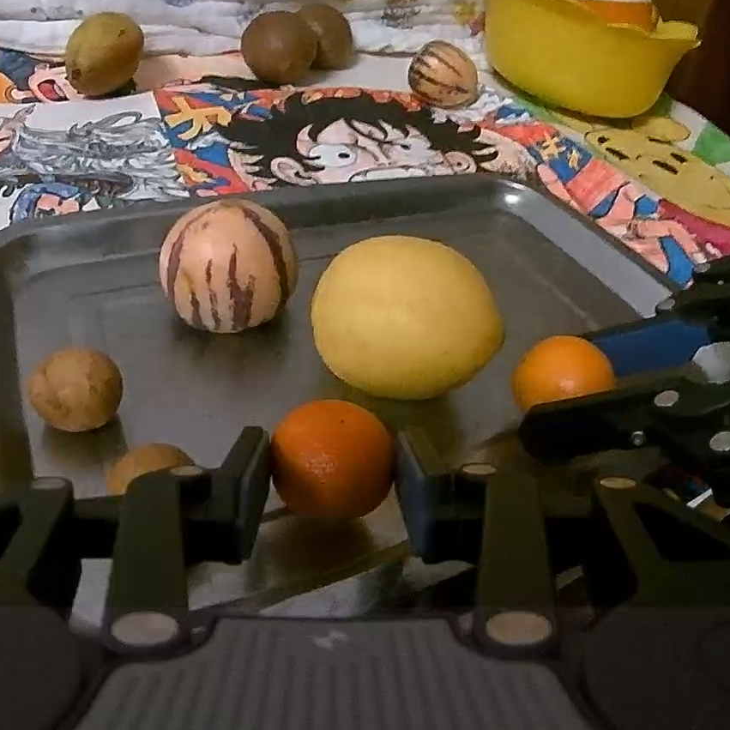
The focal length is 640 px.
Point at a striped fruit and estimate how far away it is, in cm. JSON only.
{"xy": [228, 262], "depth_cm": 21.7}
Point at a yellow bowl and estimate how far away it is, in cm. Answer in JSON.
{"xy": [585, 64], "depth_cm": 46.5}
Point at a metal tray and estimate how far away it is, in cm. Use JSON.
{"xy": [47, 285], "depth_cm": 24.6}
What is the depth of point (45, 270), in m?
0.251
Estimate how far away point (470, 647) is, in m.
0.057
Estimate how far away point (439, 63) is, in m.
0.448
